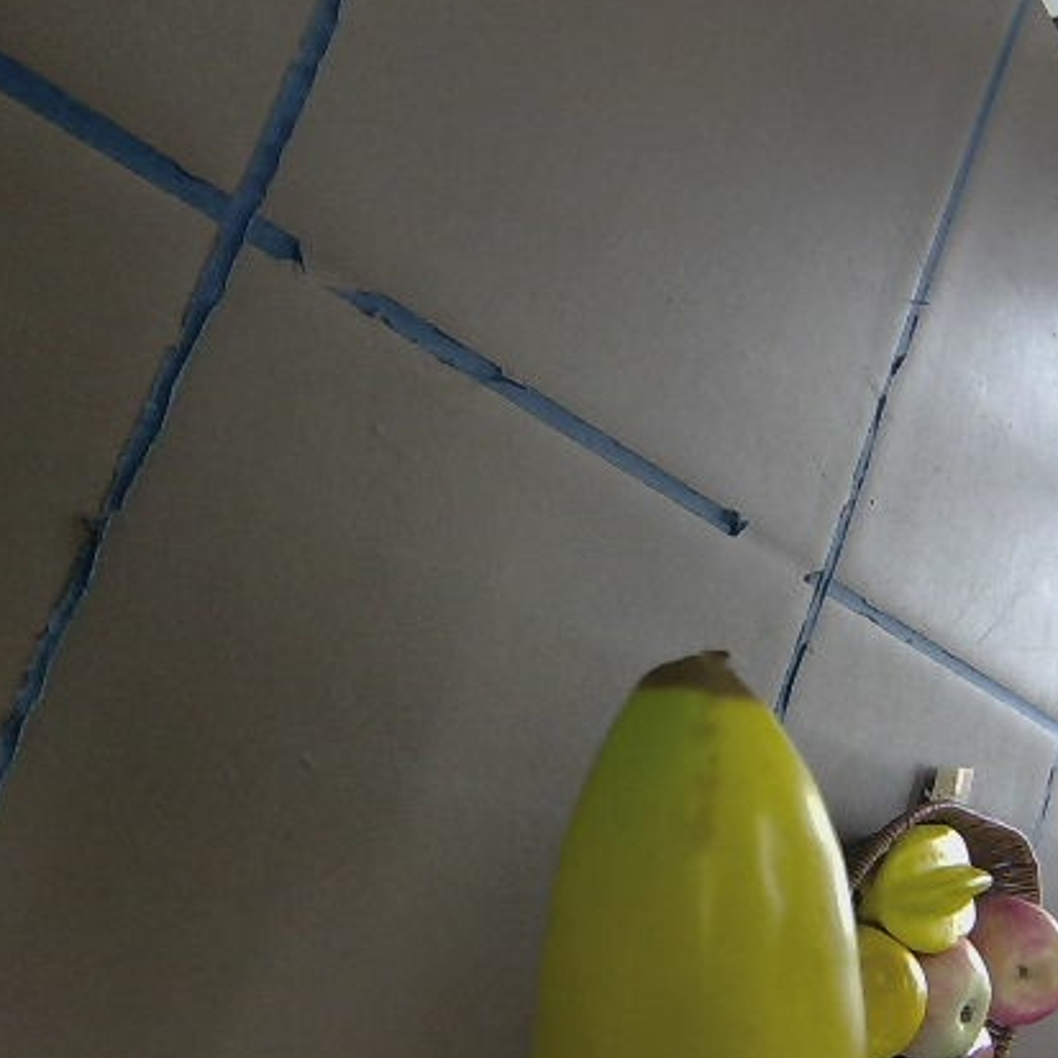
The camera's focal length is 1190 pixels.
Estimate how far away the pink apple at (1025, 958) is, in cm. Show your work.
Physical size ≈ 8.1 cm
Edge pixels: (1011, 896), (1039, 1018)
Apparent size = √((1039 − 1011)² + (1018 − 896)²) = 125 px
Distance from the camera = focal length × physical size / apparent size = 1190 × 8.1 / 125 = 77.1 cm
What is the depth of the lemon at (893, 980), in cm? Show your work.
Physical size ≈ 6.0 cm
Edge pixels: (889, 936), (900, 1050)
Apparent size = √((900 − 889)² + (1050 − 936)²) = 115 px
Distance from the camera = focal length × physical size / apparent size = 1190 × 6.0 / 115 = 62.1 cm
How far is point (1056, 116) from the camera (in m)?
0.788
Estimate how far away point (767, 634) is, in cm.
63.9
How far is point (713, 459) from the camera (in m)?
0.585
